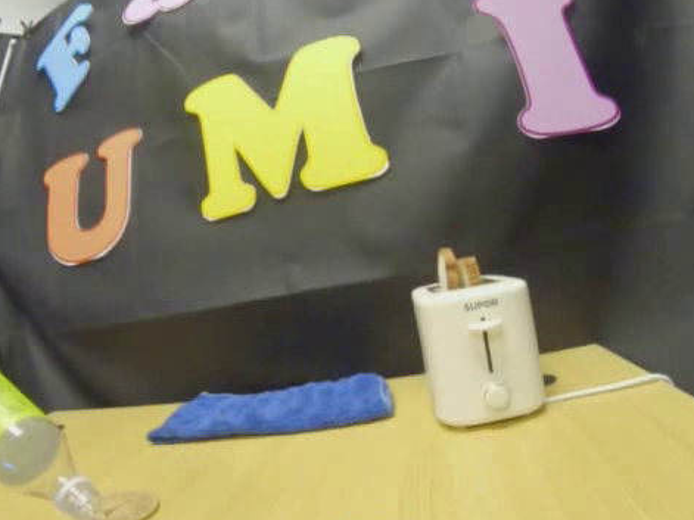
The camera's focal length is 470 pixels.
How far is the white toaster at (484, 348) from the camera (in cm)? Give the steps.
True size ≈ 11.9 cm
Endpoints: (424, 360), (534, 339)
Size in the image = √((534 - 424)² + (360 - 339)²) = 112 px
Distance from the camera = focal length · true size / size in the image = 470 · 11.9 / 112 = 49.9 cm
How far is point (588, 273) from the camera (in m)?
0.652
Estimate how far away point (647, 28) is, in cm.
50.2
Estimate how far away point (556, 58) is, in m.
0.555
